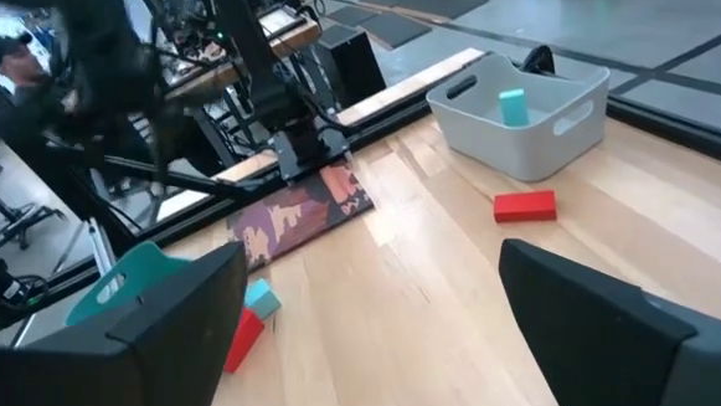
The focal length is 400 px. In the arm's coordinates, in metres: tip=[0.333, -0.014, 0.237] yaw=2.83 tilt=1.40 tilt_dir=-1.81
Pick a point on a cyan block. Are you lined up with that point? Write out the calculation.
Cyan block: pixel (263, 299)
Going straight down, the gripper lands: below the image
Offset right in the image ≈ -0.202 m
Offset up in the image ≈ 0.241 m
Image right, in the arm's axes = (cos(yaw), sin(yaw)) = (cos(2.83), sin(2.83)) = (-0.952, 0.307)
Image up, in the arm's axes = (-sin(yaw), cos(yaw)) = (-0.307, -0.952)
Move = offset right × image right + offset up × image up = -0.202 × (-0.952, 0.307) + 0.241 × (-0.307, -0.952) = (0.118, -0.291) m
New position = tip + move = (0.333, -0.014) + (0.118, -0.291) = (0.451, -0.305) m
Distance to move = √(0.118² + (-0.291)²) = 0.314 m
Lined up (within 0.02 m)? 0.314 ≥ 0.02, so no
